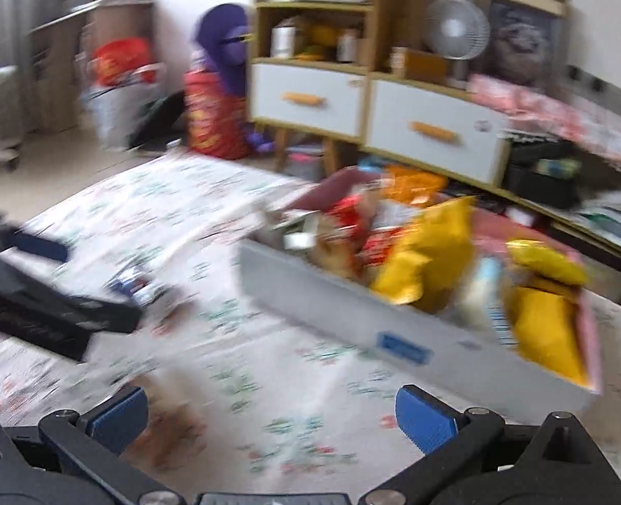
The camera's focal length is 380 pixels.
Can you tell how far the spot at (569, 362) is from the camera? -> 18.1 centimeters.
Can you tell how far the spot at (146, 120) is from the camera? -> 132.3 centimeters.
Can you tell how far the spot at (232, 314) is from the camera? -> 25.8 centimeters.
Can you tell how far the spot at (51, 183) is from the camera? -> 122.5 centimeters.
